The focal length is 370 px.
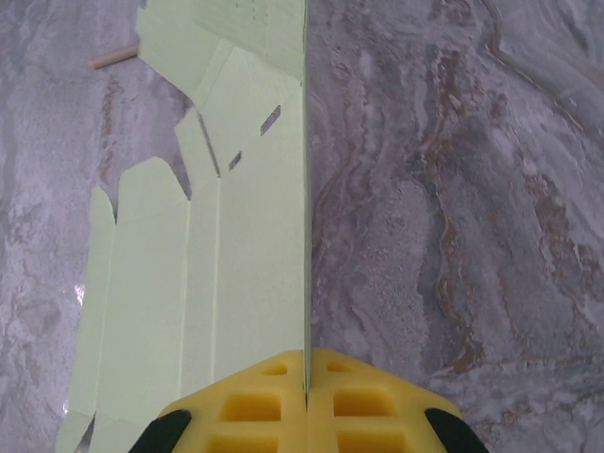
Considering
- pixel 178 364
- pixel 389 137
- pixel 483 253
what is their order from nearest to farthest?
pixel 178 364
pixel 483 253
pixel 389 137

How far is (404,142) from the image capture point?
0.353 m

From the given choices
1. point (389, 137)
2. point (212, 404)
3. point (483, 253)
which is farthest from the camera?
point (389, 137)

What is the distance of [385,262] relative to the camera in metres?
0.317

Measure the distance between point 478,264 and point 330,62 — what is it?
24.6cm

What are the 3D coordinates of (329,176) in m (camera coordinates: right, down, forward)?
(0.026, -0.046, 0.344)

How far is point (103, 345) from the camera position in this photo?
279 millimetres

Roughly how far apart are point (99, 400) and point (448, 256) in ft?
0.965

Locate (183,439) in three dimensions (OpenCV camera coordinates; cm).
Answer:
(-1.8, 3.3, 5.7)

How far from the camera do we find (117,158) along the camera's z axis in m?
0.357

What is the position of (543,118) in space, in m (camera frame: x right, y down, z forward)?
(0.234, -0.104, 0.356)

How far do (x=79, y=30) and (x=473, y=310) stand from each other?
49.2 cm

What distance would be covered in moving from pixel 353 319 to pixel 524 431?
149 mm

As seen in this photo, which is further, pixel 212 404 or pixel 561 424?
pixel 561 424

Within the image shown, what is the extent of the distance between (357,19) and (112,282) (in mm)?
358

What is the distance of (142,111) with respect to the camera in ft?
1.223

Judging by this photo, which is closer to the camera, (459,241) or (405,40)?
(459,241)

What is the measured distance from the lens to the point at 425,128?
14.06 inches

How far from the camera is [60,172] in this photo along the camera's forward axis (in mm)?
354

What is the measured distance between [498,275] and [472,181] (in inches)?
3.42

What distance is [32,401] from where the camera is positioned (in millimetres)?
291

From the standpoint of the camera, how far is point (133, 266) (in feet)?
0.906
